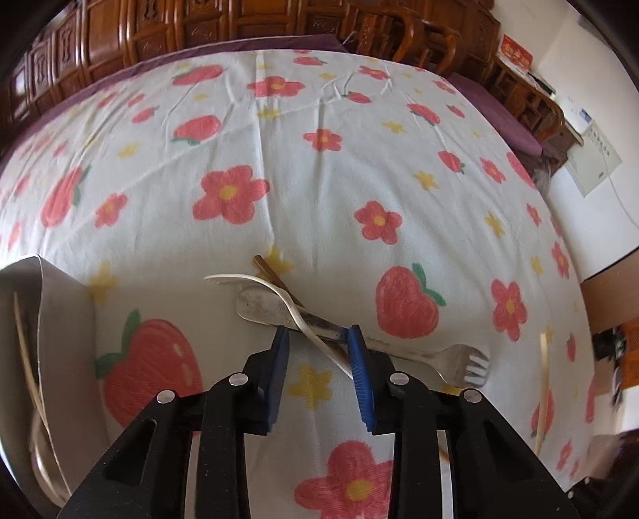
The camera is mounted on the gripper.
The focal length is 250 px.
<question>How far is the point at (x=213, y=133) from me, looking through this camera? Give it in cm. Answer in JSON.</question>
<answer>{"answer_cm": 18.5}</answer>
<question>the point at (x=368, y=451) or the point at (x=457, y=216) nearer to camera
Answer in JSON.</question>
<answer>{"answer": "point at (x=368, y=451)"}</answer>
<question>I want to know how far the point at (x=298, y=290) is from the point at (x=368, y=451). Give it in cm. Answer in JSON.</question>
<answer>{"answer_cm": 10.6}</answer>
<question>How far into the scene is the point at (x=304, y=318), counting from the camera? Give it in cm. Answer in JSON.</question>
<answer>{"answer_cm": 13.2}</answer>
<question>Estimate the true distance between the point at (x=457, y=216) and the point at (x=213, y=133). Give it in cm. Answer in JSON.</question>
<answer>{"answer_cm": 23.2}</answer>
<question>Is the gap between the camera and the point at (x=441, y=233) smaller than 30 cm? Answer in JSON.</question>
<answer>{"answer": true}</answer>
